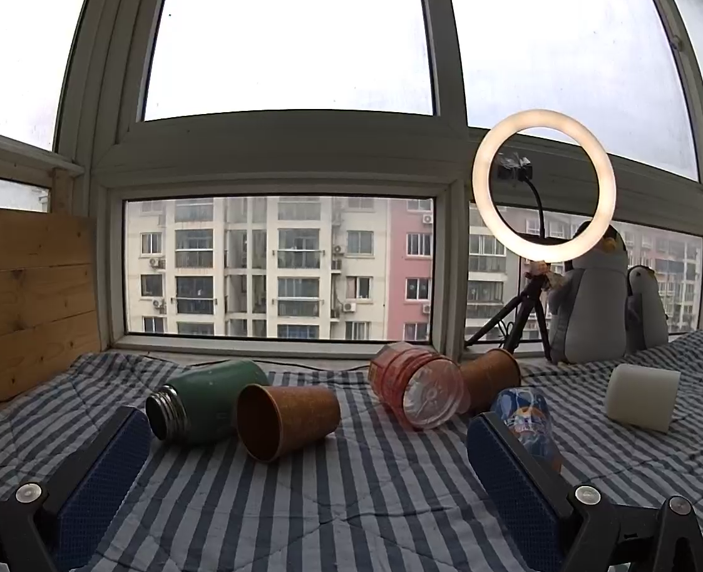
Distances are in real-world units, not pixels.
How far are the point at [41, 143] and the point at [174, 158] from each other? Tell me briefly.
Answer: Looks like 0.280m.
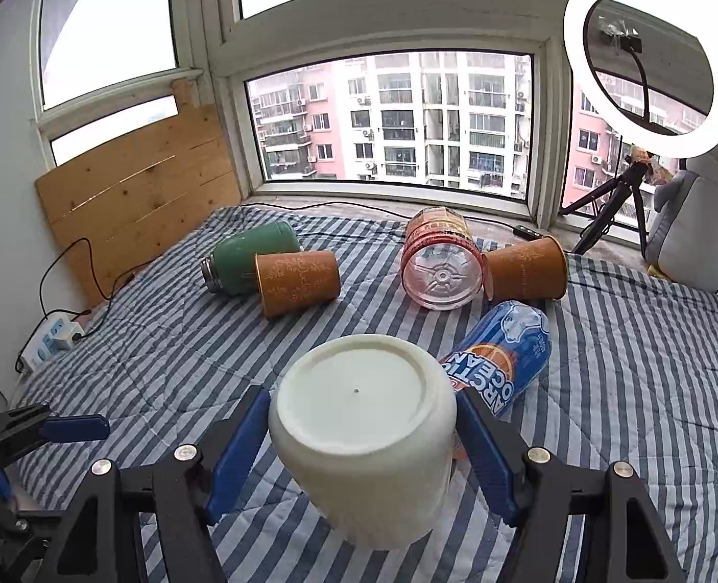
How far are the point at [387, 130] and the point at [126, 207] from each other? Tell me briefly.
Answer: Looks like 0.548m.
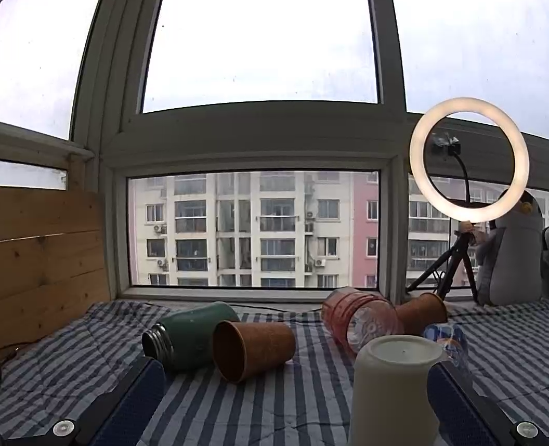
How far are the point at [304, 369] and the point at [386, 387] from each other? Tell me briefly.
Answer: Looks like 0.202m.
